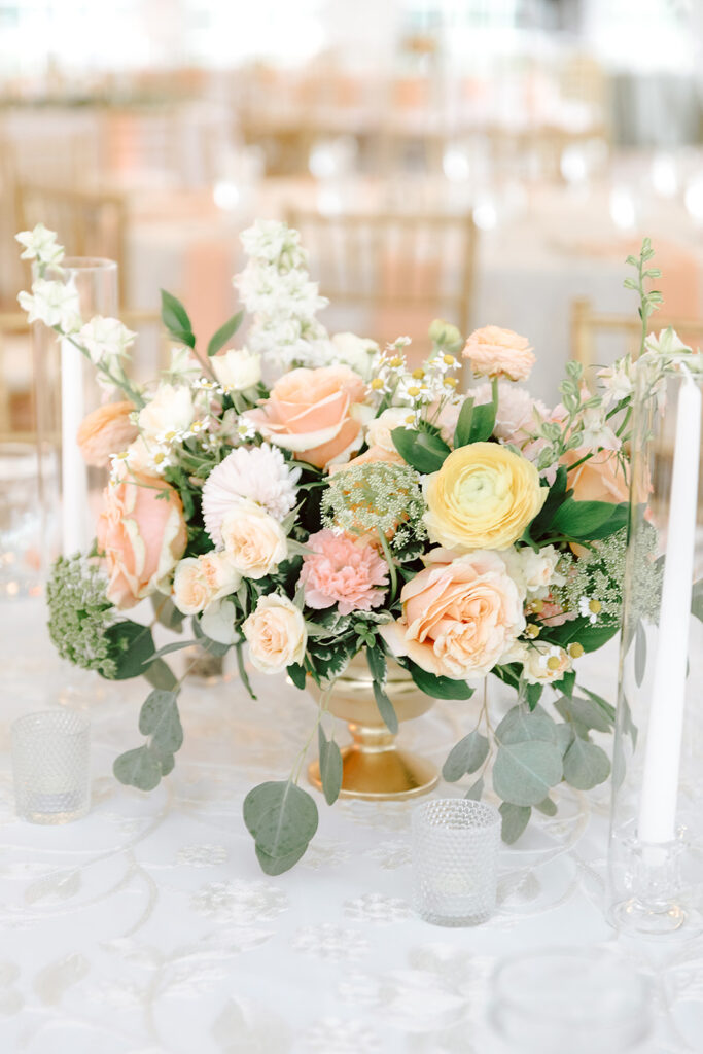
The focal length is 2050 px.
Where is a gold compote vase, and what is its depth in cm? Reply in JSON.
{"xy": [375, 736], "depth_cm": 152.1}
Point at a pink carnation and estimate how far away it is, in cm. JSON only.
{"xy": [343, 573], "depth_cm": 135.8}
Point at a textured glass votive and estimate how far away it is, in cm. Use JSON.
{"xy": [455, 861], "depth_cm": 131.9}
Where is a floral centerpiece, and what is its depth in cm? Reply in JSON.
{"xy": [350, 527], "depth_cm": 135.7}
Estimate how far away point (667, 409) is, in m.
1.28
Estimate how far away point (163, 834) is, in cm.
143.5
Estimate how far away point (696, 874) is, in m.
1.33
